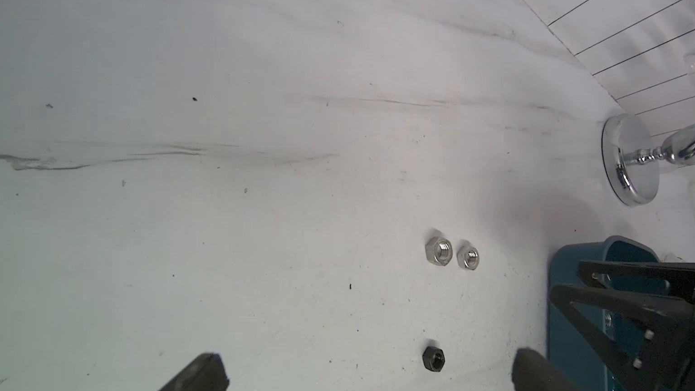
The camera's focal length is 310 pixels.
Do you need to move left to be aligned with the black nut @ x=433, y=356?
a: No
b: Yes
a: No

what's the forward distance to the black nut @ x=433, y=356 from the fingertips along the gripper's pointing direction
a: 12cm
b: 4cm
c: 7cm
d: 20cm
a: 12cm

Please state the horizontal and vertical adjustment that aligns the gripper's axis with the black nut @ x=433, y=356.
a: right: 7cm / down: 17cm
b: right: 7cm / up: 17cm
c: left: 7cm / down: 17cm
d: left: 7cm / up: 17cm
a: right: 7cm / down: 17cm

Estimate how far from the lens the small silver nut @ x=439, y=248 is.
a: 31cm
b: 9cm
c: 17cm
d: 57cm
a: 31cm

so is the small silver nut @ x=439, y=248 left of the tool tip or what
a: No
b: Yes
a: No

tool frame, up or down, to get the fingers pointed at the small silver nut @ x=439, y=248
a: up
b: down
b: down

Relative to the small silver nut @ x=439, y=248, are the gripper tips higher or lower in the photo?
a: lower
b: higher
a: lower

